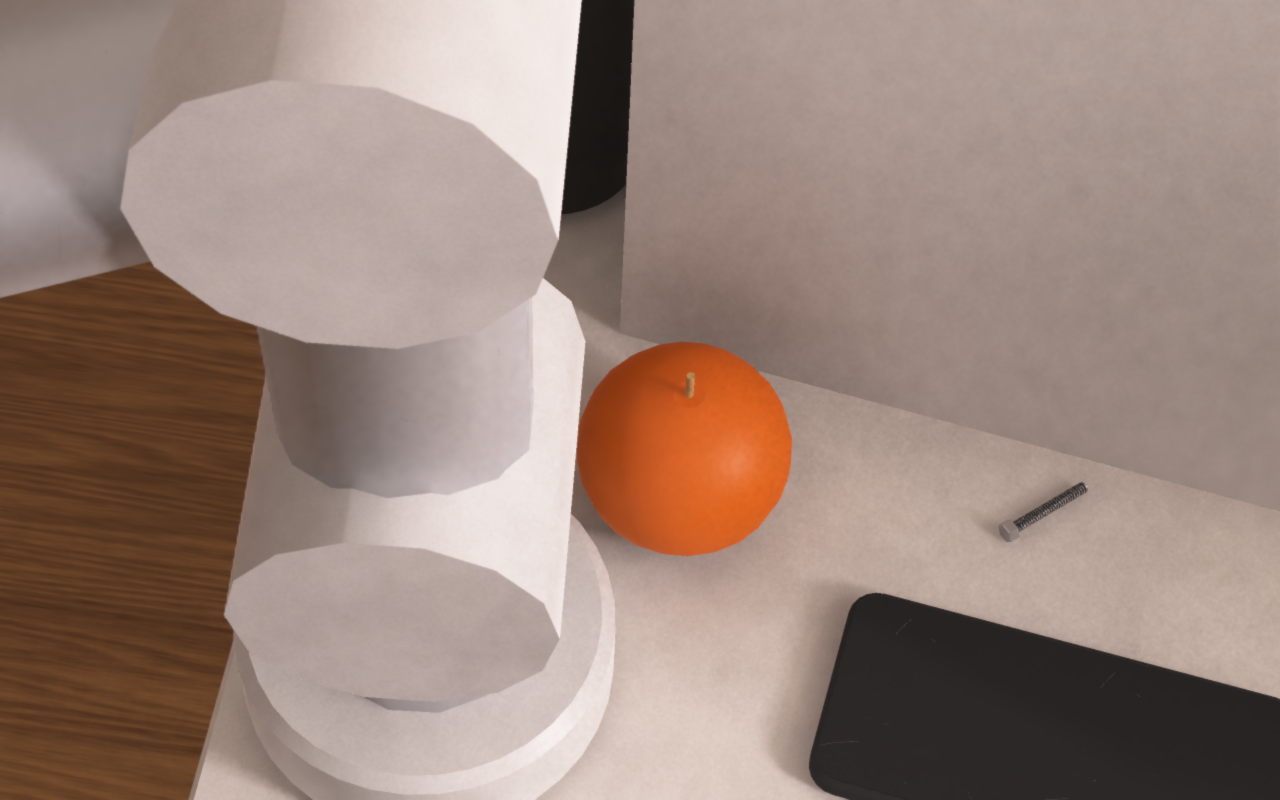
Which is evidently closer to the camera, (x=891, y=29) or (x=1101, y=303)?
(x=891, y=29)

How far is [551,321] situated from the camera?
0.629 m

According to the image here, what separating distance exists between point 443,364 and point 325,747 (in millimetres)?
179

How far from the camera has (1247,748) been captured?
27.92 inches

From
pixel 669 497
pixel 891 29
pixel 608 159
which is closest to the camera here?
pixel 891 29

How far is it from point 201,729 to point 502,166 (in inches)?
46.87

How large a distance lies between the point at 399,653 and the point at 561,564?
0.160ft

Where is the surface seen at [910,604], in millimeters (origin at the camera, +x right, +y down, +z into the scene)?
(84, 63, 732)

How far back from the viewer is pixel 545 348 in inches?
24.52

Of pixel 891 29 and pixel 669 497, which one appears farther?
pixel 669 497

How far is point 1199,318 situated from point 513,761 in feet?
0.783

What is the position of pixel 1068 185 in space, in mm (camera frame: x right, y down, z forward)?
(121, -60, 668)

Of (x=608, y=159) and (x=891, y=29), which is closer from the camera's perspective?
(x=891, y=29)

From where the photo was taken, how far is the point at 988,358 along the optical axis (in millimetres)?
745

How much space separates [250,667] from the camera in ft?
2.245

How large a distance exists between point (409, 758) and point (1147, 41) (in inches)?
11.10

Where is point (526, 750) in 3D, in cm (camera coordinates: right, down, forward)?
(-3.2, 10.0, 67.3)

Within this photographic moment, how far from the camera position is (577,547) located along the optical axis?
0.709 meters

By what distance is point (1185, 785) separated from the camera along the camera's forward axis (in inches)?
27.63

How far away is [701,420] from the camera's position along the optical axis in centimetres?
70.5

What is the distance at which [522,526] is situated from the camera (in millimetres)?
591

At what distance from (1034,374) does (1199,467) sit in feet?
0.210

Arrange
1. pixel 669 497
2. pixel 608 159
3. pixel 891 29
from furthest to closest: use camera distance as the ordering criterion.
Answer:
1. pixel 608 159
2. pixel 669 497
3. pixel 891 29
